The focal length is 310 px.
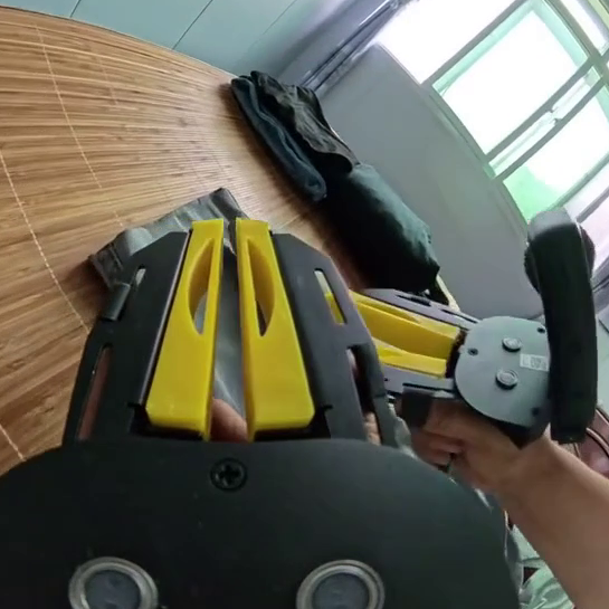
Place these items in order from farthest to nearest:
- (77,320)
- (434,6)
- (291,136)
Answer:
1. (434,6)
2. (291,136)
3. (77,320)

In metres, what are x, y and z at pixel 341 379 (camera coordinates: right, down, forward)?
(0.009, 0.018, 0.078)

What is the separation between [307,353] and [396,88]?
272.8cm

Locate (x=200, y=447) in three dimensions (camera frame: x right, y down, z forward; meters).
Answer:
(-0.018, 0.028, 0.056)

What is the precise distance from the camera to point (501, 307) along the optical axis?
2528mm

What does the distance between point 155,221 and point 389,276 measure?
1.811ft

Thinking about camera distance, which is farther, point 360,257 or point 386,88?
point 386,88

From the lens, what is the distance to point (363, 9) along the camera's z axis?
6.023 ft

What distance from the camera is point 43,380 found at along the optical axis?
145mm

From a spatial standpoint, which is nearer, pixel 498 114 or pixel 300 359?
pixel 300 359

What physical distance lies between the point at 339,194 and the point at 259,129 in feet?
0.76

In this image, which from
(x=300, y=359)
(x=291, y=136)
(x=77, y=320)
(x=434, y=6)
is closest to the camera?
(x=300, y=359)

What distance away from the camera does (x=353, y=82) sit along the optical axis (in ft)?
7.11

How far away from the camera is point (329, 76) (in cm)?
217.4

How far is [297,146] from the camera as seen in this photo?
25.33 inches

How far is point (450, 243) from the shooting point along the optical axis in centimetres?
245.8

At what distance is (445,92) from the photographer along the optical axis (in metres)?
2.04

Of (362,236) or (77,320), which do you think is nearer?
(77,320)

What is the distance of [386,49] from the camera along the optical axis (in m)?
1.98

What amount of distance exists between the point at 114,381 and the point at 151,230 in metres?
0.23

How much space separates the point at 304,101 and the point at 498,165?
2154mm

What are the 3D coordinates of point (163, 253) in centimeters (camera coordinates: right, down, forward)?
(-4.5, -1.6, 9.4)

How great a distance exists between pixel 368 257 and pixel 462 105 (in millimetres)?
2246
